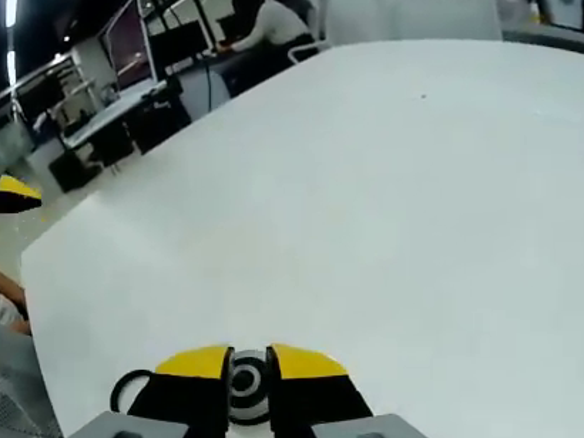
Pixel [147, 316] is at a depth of 0.22 m.
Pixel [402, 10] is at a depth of 0.95 m.
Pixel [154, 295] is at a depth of 0.24 m.
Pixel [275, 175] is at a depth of 0.34 m.
